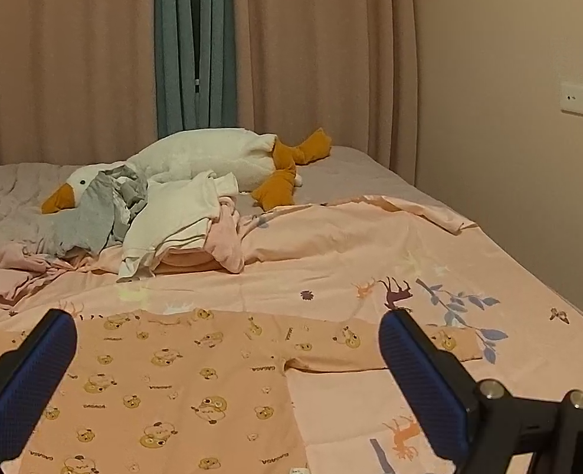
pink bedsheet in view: yes
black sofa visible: no
